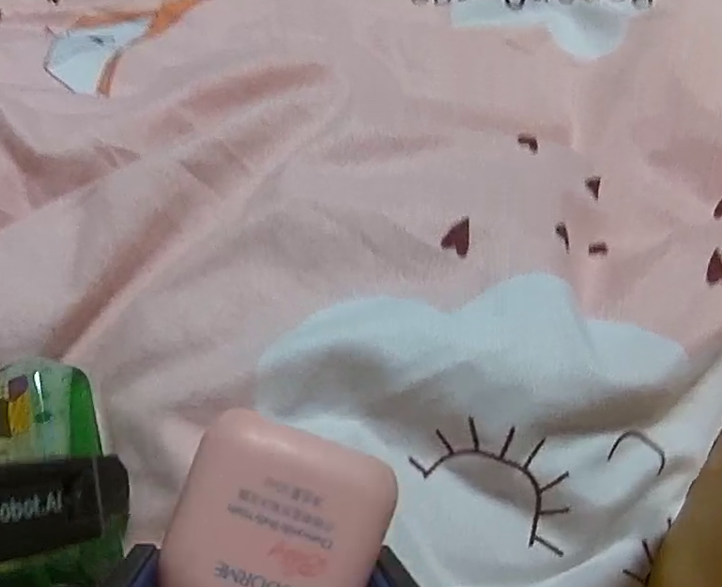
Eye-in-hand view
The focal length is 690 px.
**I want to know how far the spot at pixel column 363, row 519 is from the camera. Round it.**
The camera is 12 cm from the spot at pixel column 363, row 519.

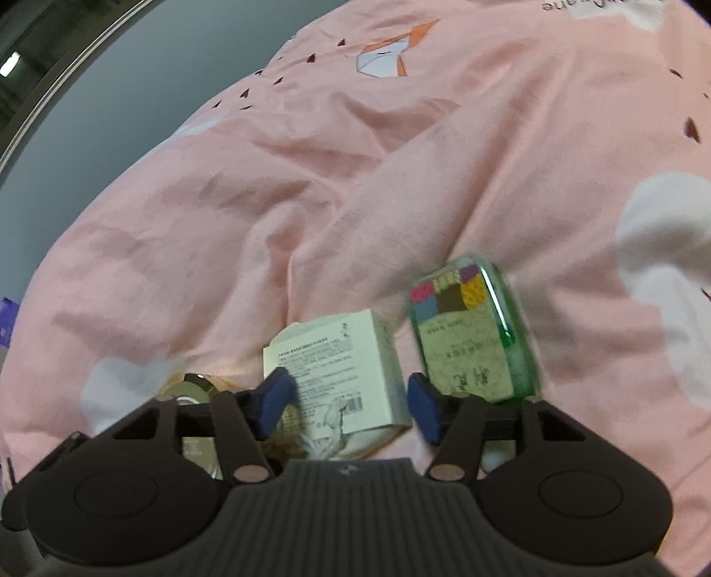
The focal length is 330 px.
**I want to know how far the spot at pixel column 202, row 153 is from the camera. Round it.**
The camera is 20 cm from the spot at pixel column 202, row 153.

